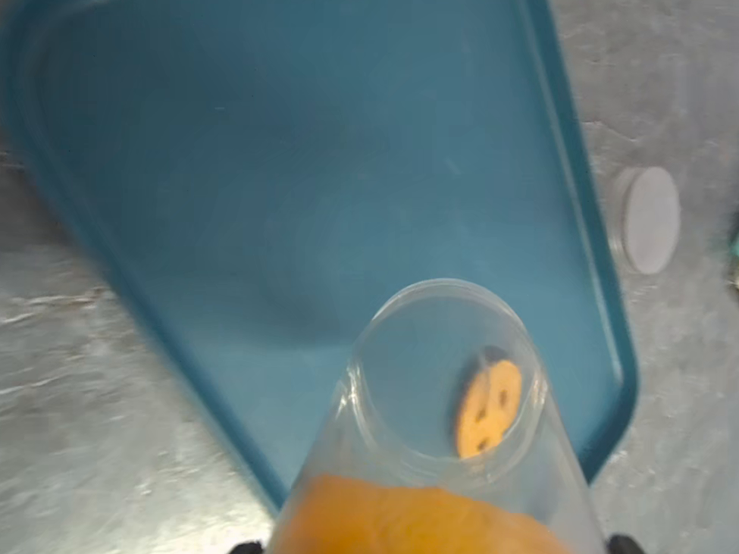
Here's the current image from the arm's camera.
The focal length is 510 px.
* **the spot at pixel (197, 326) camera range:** 0.171 m
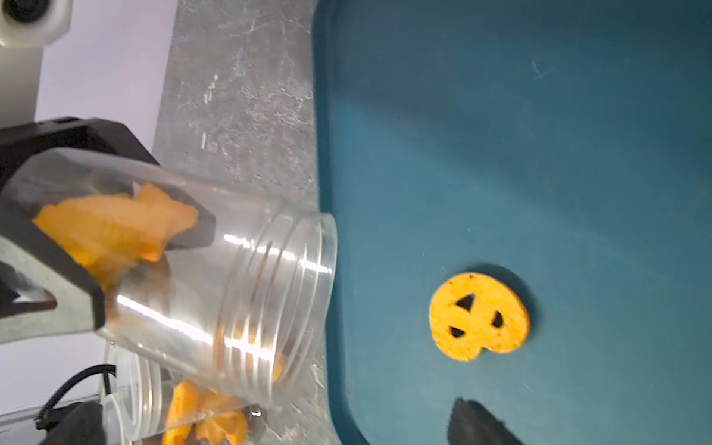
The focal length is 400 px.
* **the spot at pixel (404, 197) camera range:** 0.249 m
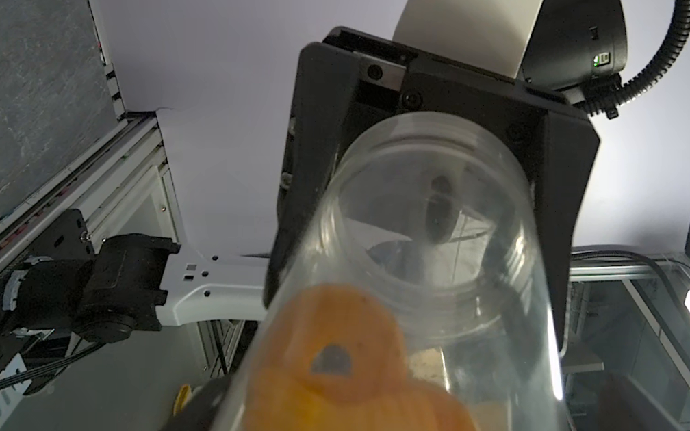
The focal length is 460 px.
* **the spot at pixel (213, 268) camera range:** 0.469 m
